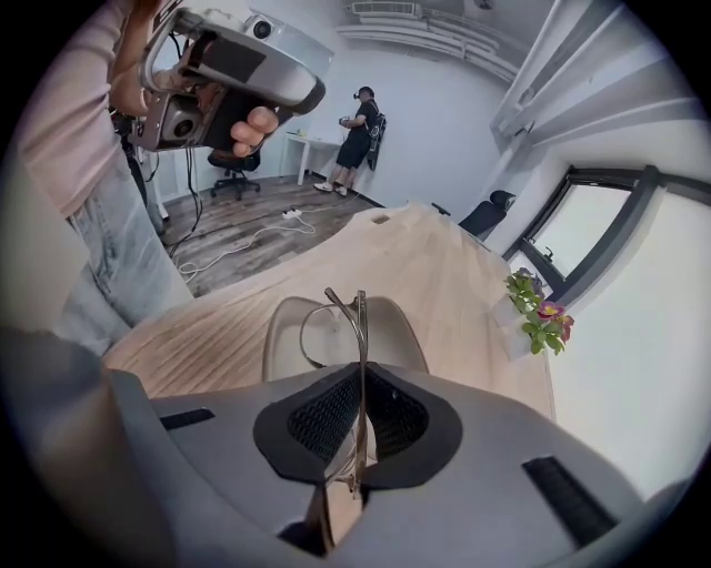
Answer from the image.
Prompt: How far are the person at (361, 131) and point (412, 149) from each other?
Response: approx. 83 cm

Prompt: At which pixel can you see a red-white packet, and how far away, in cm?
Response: I don't see a red-white packet.

